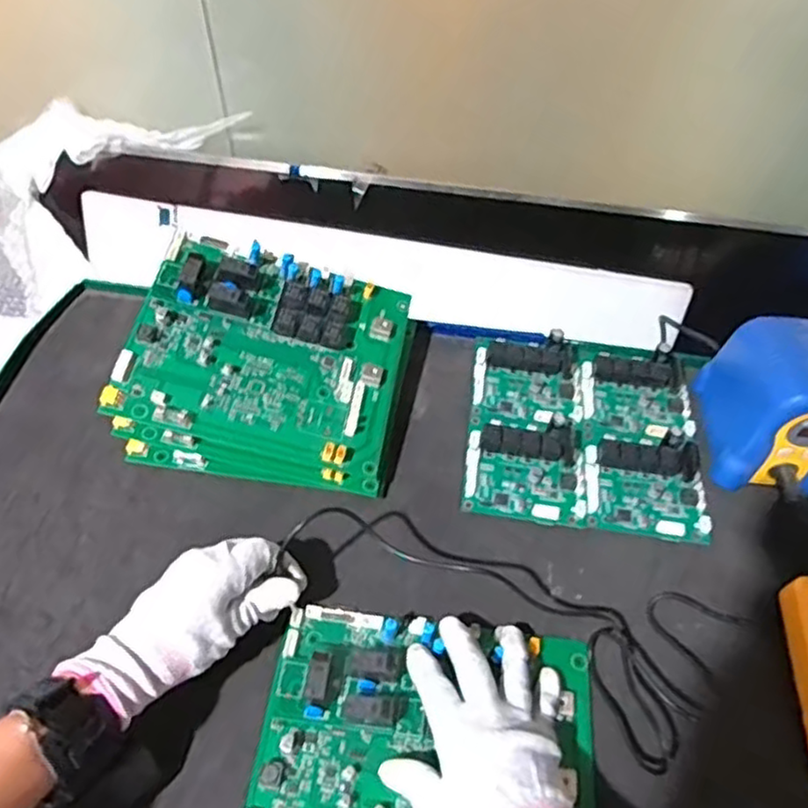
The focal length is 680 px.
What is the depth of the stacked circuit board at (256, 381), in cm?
54.2
